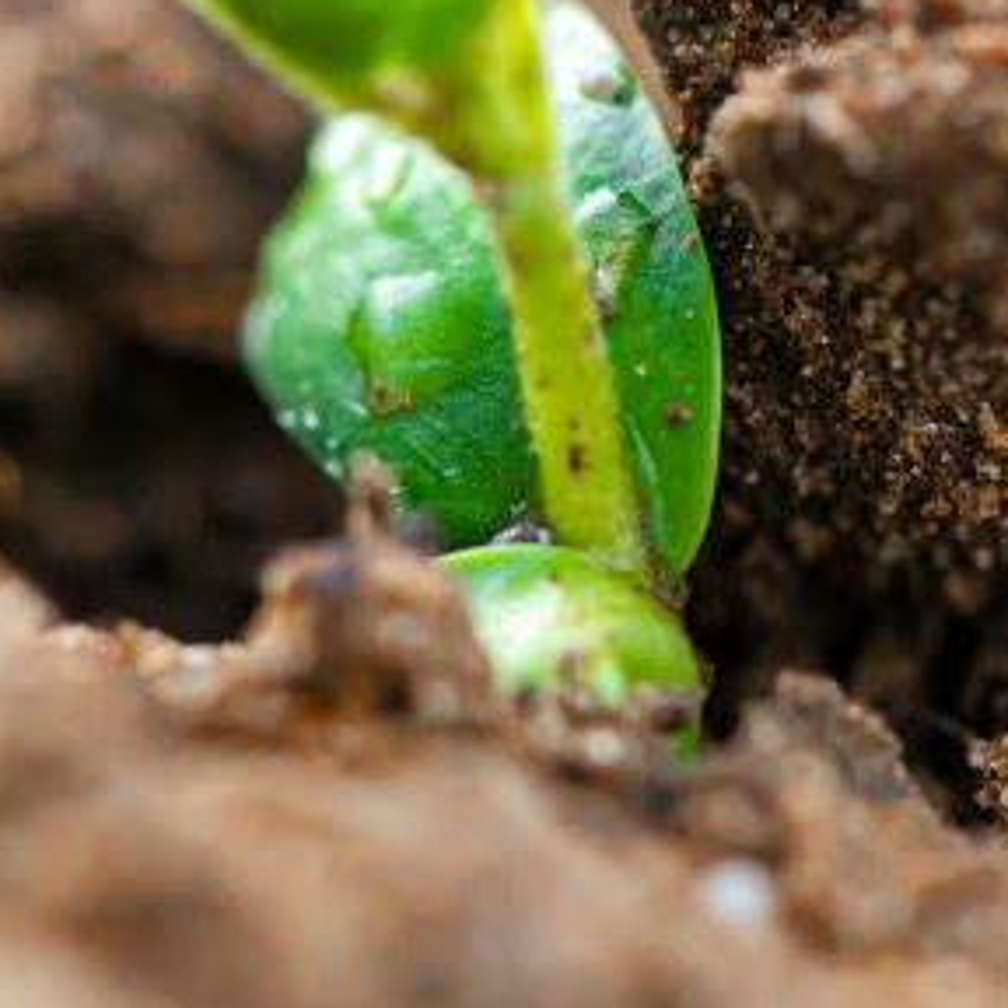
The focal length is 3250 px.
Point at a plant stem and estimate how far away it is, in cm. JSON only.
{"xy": [561, 351], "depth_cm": 10.0}
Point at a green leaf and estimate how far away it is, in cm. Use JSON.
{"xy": [446, 330], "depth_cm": 10.8}
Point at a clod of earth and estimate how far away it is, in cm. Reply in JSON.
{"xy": [999, 152], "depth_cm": 9.2}
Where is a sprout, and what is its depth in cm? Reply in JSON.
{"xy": [467, 246], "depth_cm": 10.8}
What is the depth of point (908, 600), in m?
0.12
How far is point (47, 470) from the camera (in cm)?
14.8
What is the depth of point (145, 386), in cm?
15.6
